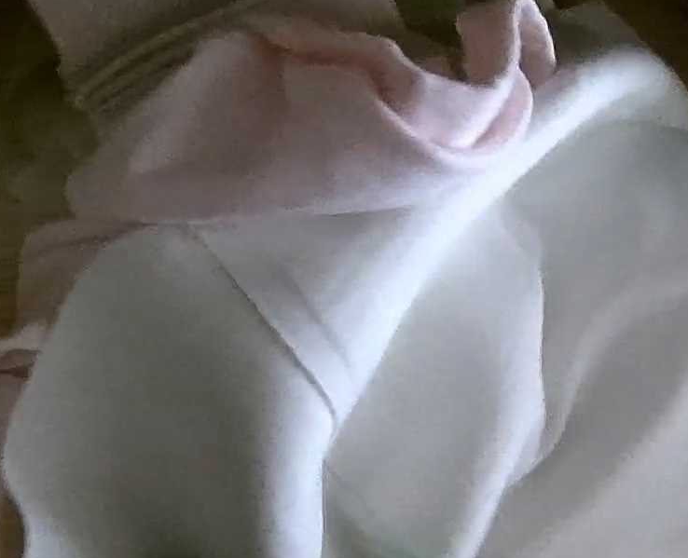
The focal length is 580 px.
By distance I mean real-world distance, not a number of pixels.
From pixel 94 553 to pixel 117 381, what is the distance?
0.032 metres

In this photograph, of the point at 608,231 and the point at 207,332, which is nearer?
the point at 207,332

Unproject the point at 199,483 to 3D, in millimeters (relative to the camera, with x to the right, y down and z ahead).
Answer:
(-23, 31, 83)

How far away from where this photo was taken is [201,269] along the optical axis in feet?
0.279

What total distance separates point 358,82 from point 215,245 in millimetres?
35

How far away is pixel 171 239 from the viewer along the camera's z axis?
8.6 cm

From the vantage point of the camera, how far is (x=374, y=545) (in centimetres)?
8.9

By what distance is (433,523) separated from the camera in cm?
9.1

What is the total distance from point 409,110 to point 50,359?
0.230 ft

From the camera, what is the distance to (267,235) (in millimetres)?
88

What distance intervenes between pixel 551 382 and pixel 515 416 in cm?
1.4

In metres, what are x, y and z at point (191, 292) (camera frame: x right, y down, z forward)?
(-0.023, 0.001, 0.084)

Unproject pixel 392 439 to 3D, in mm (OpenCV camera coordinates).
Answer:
(8, 27, 96)

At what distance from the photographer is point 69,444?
83mm

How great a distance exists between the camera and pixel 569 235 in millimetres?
117

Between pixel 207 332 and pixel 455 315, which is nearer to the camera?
pixel 207 332

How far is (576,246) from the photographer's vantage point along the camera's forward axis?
116 mm

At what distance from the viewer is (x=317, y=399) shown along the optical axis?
83mm

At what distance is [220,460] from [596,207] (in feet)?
0.313

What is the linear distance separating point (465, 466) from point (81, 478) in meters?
0.067
